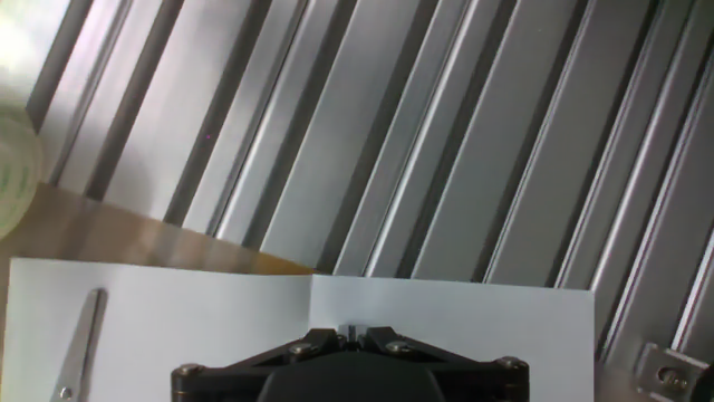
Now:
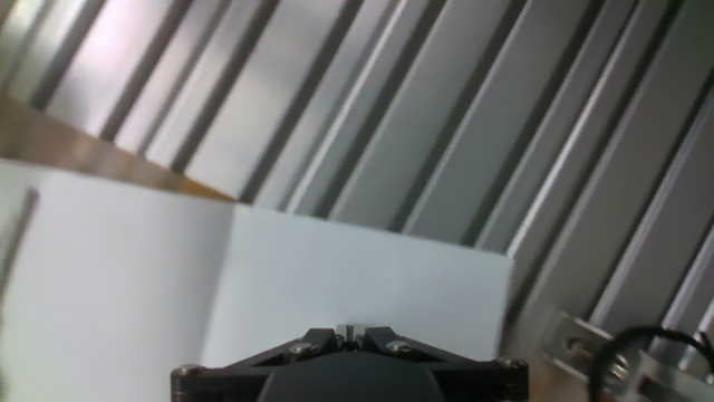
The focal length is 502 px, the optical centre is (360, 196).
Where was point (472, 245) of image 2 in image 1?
[552, 286]
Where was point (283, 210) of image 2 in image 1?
[362, 275]
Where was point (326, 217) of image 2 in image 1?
[405, 278]
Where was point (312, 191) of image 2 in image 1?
[391, 251]
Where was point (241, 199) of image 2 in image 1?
[318, 269]
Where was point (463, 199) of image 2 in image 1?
[542, 241]
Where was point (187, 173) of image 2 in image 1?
[262, 248]
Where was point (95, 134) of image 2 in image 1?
[160, 218]
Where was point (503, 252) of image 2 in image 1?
[586, 289]
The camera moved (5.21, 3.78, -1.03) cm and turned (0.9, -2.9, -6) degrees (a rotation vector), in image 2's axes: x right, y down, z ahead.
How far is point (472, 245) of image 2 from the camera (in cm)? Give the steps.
Same point in image 1: (552, 286)
Lens distortion: small
With the camera's turn undone = (552, 286) rotated by (-0.9, 2.9, 6) degrees = (571, 318)
Shift in x = 571 - 472 = 99 px
Pixels from centre = 571 - 360 = 211 px
Depth = (focal length * move right - pixels from centre * move ahead) / shift = (502 * 5.21 - 211 * (-1.03)) / 99 = (2615.42 - (-217.33)) / 99 = 2832.75 / 99 = 28.6 cm
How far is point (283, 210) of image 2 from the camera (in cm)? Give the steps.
Same point in image 1: (362, 275)
Lens distortion: small
With the camera's turn undone = (362, 275) rotated by (-0.9, 2.9, 6) degrees = (379, 284)
Shift in x = 379 - 283 = 96 px
Pixels from centre = 379 - 360 = 19 px
Depth = (focal length * move right - pixels from centre * move ahead) / shift = (502 * 5.21 - 19 * (-1.03)) / 96 = (2615.42 - (-19.57)) / 96 = 2634.99 / 96 = 27.4 cm
